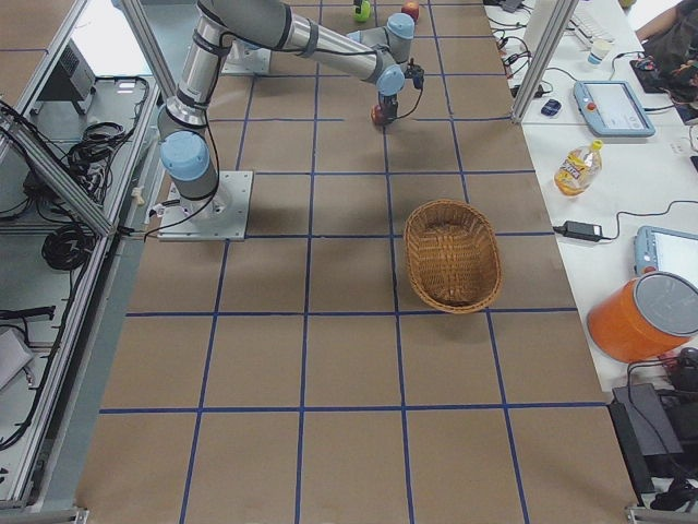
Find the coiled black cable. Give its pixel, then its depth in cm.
(69, 248), 198.9 cm
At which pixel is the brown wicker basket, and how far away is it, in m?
(454, 255), 1.119 m
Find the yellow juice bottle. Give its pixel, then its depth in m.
(576, 173), 1.273 m
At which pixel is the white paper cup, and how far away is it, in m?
(599, 48), 1.627 m
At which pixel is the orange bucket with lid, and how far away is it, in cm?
(647, 317), 91.7 cm
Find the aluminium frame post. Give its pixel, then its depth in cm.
(560, 21), 110.1 cm
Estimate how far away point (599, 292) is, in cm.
117.1
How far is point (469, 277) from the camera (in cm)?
108.9
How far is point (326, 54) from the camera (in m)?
0.919
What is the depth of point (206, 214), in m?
1.173
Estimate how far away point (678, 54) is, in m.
1.762
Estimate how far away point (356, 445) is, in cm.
90.7
